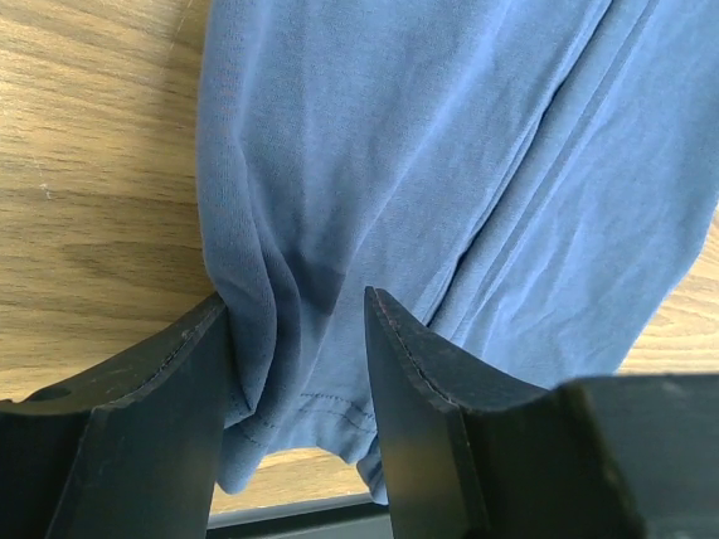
the blue cloth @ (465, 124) distance (gripper tips) (centimeters) = 7.5
